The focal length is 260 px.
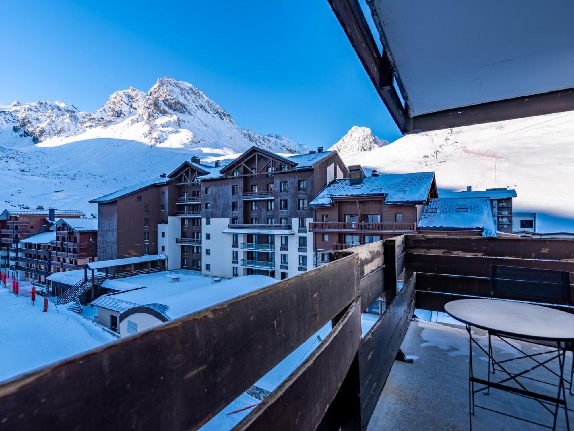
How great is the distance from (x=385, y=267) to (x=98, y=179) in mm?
82711

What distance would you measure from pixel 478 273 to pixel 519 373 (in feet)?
7.44

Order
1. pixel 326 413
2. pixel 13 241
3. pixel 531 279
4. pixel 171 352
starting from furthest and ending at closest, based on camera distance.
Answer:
pixel 13 241, pixel 531 279, pixel 326 413, pixel 171 352

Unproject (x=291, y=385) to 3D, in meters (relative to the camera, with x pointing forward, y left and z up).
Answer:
(1.09, -0.02, -0.70)

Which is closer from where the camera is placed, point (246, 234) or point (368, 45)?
point (368, 45)

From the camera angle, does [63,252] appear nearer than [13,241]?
Yes

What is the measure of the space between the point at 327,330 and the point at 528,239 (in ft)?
33.7

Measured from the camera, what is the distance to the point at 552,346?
256 cm

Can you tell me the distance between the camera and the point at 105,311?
17.7m

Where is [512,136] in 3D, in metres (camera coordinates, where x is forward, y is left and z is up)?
(69.12, -58.91, 20.56)

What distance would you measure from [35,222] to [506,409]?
47220 millimetres

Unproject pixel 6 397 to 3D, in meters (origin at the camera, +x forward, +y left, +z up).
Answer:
(0.42, 0.44, -0.29)

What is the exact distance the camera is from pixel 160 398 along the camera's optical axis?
0.66 metres

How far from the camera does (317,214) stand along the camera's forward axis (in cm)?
2092

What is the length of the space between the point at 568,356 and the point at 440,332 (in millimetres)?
1535

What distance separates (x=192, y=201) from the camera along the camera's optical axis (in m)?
29.9

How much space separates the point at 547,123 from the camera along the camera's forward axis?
71.8 m

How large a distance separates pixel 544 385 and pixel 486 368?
0.54m

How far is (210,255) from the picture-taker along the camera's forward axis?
88.5 feet

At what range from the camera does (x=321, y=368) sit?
4.48 ft

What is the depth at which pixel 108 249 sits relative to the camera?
26.6 metres

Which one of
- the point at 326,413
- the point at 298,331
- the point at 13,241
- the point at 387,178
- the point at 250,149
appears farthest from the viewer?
the point at 13,241

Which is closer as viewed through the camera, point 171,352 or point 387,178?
point 171,352
